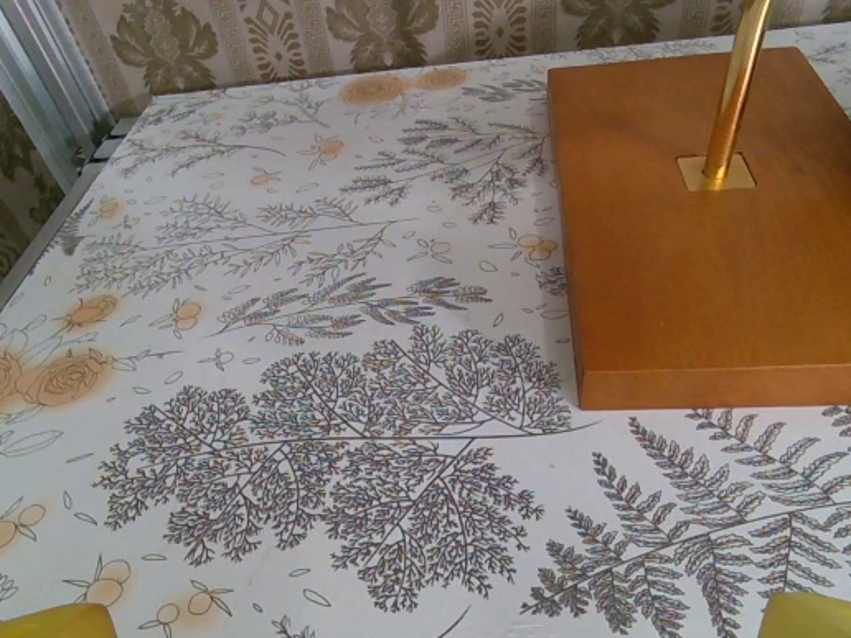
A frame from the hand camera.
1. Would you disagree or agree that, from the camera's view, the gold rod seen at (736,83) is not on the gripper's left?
agree
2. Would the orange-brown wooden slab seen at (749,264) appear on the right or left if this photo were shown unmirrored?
right
